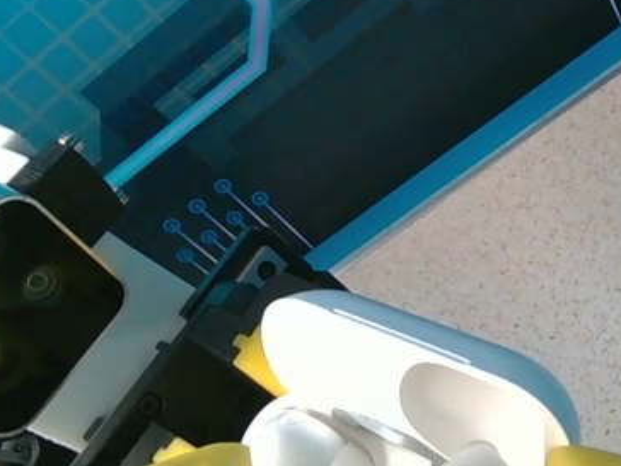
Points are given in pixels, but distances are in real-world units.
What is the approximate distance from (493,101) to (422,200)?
13.7cm

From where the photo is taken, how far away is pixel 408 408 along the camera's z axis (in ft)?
0.355

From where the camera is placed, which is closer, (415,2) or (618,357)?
(618,357)

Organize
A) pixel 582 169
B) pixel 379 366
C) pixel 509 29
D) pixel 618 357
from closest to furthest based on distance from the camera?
pixel 379 366 → pixel 618 357 → pixel 582 169 → pixel 509 29

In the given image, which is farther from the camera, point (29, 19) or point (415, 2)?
point (415, 2)

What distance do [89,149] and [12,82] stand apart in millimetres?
89

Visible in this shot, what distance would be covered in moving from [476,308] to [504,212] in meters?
0.106

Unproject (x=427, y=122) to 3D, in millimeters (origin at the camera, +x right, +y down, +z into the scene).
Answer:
(130, -122, 725)

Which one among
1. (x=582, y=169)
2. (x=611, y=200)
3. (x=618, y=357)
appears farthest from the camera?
(x=582, y=169)

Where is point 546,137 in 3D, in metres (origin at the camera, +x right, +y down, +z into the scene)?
(0.238, -0.096, 0.649)

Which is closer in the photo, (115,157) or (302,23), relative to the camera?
(302,23)

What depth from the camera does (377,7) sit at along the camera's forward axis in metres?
0.643

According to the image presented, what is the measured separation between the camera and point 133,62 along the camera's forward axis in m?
0.638

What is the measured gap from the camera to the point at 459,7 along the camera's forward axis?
65.3 cm

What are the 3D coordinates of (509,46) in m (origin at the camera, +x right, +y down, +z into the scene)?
(0.211, -0.198, 0.687)

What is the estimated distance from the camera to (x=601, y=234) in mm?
539

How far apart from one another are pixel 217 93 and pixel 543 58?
0.348 metres

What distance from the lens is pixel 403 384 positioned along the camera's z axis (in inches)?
4.21

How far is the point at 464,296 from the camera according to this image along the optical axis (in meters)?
0.594

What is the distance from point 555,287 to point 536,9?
1.009 feet

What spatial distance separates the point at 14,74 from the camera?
2.060 feet

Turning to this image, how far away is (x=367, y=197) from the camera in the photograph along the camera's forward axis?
76.9cm

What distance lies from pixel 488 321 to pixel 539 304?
4.7 centimetres
